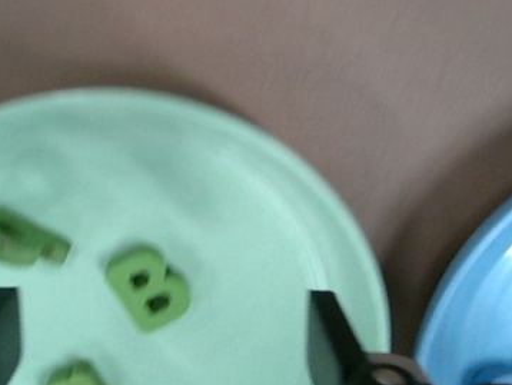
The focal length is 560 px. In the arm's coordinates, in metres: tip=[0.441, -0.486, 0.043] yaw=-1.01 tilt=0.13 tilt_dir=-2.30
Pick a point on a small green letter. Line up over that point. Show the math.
Small green letter: at (153, 292)
Going straight down, the gripper lands at: (165, 268)
Gap right in the picture ≈ -0.005 m
Gap up in the picture ≈ -0.008 m
Picture right, in the arm's axes = (cos(yaw), sin(yaw)) = (cos(-1.01), sin(-1.01)) = (0.532, -0.847)
Picture up, in the arm's axes = (-sin(yaw), cos(yaw)) = (0.847, 0.532)
Move = gap right × picture right + gap up × picture up = -0.005 × (0.532, -0.847) + (-0.008) × (0.847, 0.532) = (-0.009, 0.000) m
Target = tip + move = (0.441, -0.486) + (-0.009, 0.000) = (0.432, -0.486) m
Length of the move = √((-0.009)² + 0.000²) = 0.009 m
Already lined up (within 0.02 m)? 0.009 < 0.02, so yes
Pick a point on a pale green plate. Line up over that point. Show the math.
Pale green plate: at (122, 169)
Going straight down, the gripper lands at: (165, 268)
Gap right in the picture ≈ -0.015 m
Gap up in the picture ≈ 0.036 m
Picture right, in the arm's axes = (cos(yaw), sin(yaw)) = (cos(-1.01), sin(-1.01)) = (0.532, -0.847)
Picture up, in the arm's axes = (-sin(yaw), cos(yaw)) = (0.847, 0.532)
Move = gap right × picture right + gap up × picture up = -0.015 × (0.532, -0.847) + 0.036 × (0.847, 0.532) = (0.023, 0.032) m
Target = tip + move = (0.441, -0.486) + (0.023, 0.032) = (0.464, -0.454) m
Length of the move = √(0.023² + 0.032²) = 0.039 m
Already lined up (within 0.02 m)? 0.039 ≥ 0.02, so no
